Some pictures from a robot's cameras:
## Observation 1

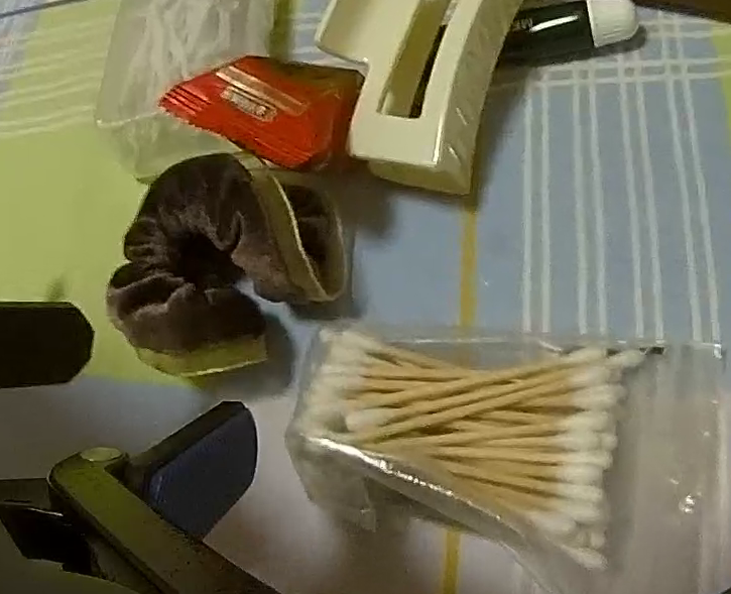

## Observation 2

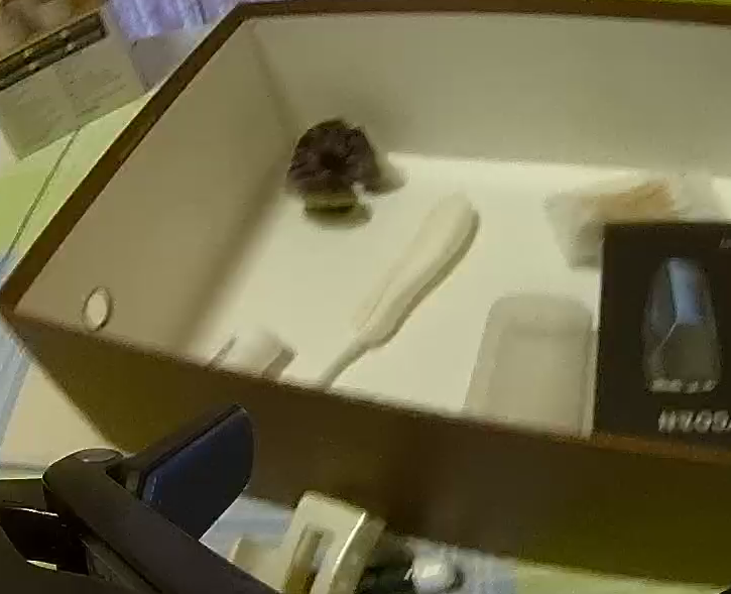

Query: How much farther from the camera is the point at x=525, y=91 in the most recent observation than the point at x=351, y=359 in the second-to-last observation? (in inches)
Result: 10.5 inches
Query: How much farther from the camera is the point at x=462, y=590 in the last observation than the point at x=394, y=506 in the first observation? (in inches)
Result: 5.0 inches
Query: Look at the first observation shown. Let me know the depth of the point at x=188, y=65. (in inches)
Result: ~9.1 inches
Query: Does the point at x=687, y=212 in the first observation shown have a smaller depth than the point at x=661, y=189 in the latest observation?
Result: yep
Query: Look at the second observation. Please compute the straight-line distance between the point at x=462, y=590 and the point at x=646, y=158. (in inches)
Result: ~10.5 inches
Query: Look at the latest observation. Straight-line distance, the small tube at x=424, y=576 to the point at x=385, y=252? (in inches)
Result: ~7.7 inches
